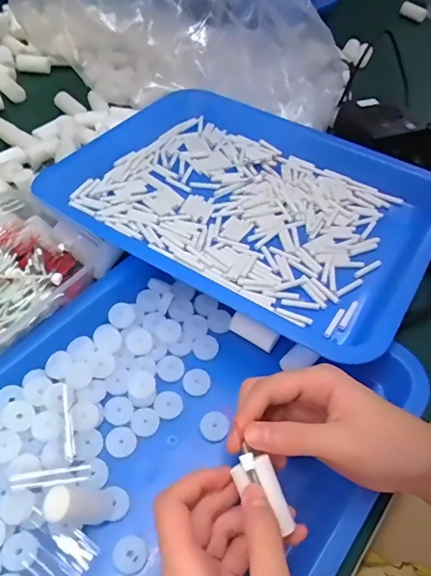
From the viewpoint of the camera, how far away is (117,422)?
33.2 centimetres

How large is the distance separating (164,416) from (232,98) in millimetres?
378

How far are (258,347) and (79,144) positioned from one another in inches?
11.96

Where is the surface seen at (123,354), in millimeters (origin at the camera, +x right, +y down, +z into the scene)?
(-74, 54, 368)

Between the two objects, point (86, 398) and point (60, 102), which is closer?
point (86, 398)

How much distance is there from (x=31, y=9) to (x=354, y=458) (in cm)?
62.0

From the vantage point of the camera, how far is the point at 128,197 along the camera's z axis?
45.0cm

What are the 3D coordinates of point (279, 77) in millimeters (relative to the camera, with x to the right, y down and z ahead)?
(73, -236, 533)

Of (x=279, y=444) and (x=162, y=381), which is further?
(x=162, y=381)

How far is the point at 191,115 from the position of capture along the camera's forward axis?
1.836 ft

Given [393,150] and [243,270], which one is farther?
[393,150]

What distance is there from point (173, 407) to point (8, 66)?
52.3cm

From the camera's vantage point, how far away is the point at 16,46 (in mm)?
647

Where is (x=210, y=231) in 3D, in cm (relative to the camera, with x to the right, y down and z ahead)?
(-0.5, -5.1, 42.2)

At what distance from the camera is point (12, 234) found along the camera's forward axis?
41.0 centimetres

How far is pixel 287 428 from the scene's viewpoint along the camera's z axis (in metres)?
0.253

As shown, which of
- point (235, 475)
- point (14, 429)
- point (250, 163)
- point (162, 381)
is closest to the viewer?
point (235, 475)

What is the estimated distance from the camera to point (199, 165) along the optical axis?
49.4cm

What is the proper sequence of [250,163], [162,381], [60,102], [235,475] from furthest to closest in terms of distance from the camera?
[60,102], [250,163], [162,381], [235,475]

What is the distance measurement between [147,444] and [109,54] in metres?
0.555

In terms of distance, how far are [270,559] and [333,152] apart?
15.91 inches

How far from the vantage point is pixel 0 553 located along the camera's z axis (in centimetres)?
27.5

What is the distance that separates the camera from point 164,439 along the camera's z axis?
33.2cm
